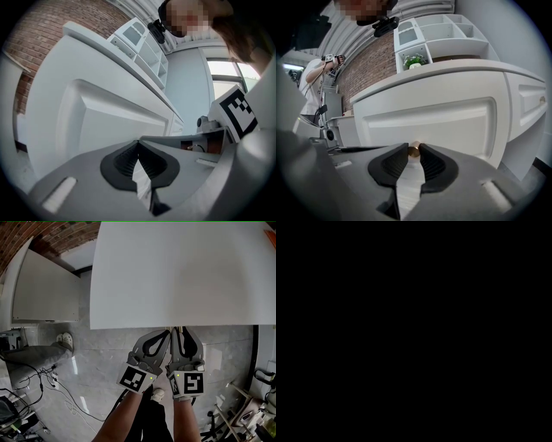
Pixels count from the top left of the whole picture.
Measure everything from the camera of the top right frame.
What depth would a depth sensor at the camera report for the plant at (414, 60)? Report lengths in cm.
48.2

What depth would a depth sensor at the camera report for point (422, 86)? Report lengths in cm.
10.0

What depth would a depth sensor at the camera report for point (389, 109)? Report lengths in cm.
11.5

